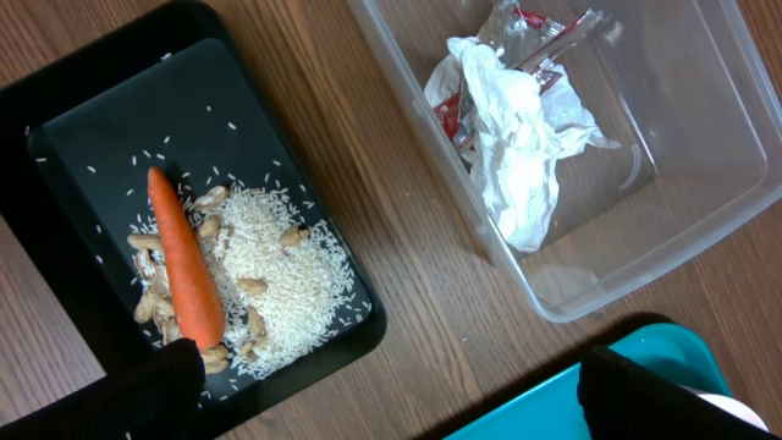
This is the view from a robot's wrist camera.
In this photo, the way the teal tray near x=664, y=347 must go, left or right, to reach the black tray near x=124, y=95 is left.
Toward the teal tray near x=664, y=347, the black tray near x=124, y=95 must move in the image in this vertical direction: down.
